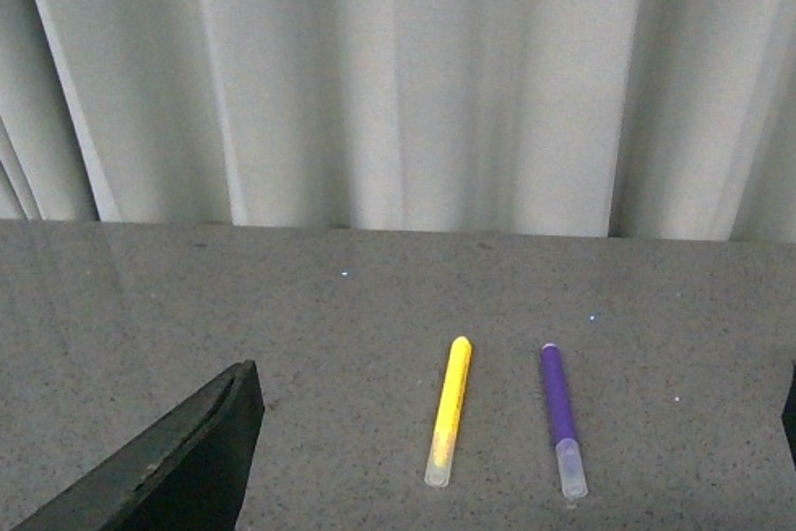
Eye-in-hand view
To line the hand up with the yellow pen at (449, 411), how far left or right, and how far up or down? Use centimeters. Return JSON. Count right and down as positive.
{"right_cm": -1.5, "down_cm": 24.5}
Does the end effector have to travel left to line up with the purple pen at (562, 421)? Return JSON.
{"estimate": false}
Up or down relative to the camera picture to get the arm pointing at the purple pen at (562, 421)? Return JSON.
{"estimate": "down"}
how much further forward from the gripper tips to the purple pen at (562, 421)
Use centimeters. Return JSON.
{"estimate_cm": 24.5}
